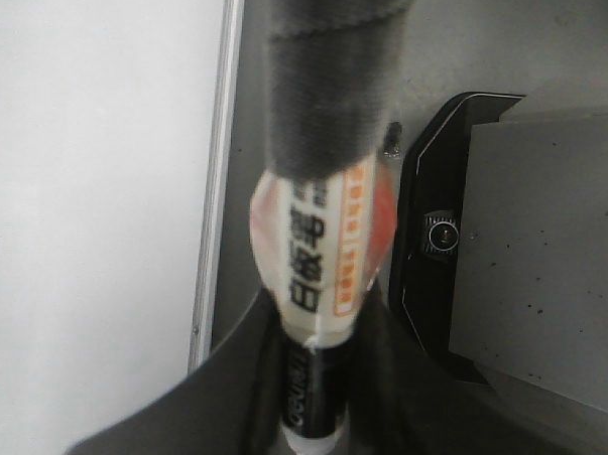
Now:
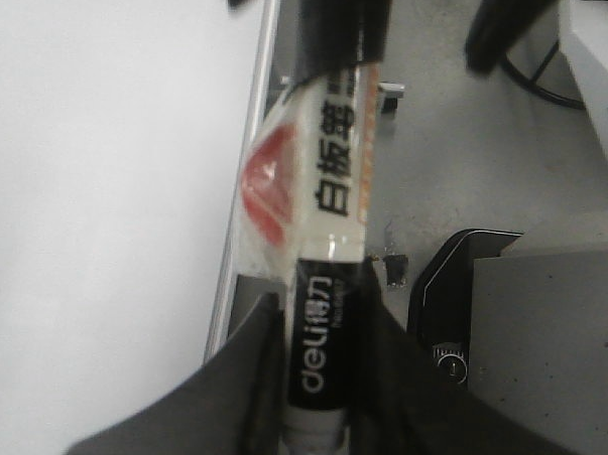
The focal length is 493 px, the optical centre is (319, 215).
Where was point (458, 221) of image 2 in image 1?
[456, 83]
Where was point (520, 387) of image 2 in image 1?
[513, 252]
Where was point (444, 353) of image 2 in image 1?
[436, 221]
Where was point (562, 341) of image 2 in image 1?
[560, 209]
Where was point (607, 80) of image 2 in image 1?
out of view
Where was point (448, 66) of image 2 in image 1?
out of view
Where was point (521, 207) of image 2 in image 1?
[524, 66]
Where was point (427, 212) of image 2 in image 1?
[423, 75]
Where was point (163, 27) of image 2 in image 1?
out of view
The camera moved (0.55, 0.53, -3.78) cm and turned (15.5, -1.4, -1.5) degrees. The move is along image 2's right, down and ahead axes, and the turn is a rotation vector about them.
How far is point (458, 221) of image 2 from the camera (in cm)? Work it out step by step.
In image 1: (456, 83)
Lens distortion: small
With the camera's turn undone = (456, 83) rotated by (-15.5, 1.4, 1.5) degrees = (466, 223)
Shift in x = 466 - 458 = 8 px, too small to triangulate
Estimated depth ~ 111.8 cm
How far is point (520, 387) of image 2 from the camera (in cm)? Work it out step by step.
In image 1: (513, 252)
Lens distortion: small
With the camera's turn undone = (513, 252) rotated by (-15.5, 1.4, 1.5) degrees = (537, 399)
Shift in x = 537 - 520 = 17 px
Pixels from centre = 537 - 319 = 218 px
Depth = (focal length * move right - pixels from centre * move ahead) / shift = (493 * 0.55 - 218 * (-3.78)) / 17 = (271.15 - (-824.04)) / 17 = 1095.19 / 17 = 64.4 cm
